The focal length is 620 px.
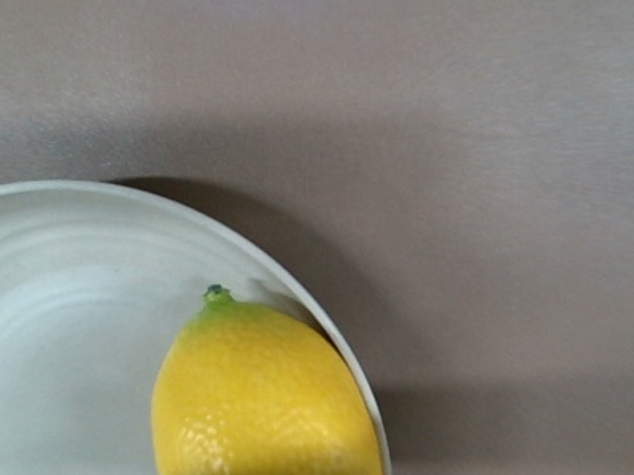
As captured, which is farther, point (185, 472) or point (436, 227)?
point (436, 227)

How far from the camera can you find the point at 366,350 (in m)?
0.207

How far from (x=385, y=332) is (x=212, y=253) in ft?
0.206

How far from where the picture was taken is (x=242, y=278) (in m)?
0.201

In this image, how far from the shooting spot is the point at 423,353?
0.204 meters

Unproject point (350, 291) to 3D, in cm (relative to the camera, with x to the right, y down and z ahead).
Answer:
(1.1, 1.8, 20.5)

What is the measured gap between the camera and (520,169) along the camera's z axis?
19.2 cm

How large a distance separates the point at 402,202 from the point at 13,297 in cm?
13.6

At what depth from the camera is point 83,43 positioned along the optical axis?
20.5 cm

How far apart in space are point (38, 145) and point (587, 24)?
17.8cm

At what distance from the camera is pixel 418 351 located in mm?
205

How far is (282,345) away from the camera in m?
0.167

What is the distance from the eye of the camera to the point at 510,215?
19.5 centimetres

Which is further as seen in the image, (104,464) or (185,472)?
(104,464)

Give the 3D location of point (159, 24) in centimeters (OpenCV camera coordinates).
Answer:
(-4.9, -6.6, 20.1)

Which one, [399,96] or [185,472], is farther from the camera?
[399,96]

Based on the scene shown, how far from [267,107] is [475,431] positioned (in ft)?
0.424

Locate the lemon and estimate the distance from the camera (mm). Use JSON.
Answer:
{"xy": [267, 448], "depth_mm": 154}
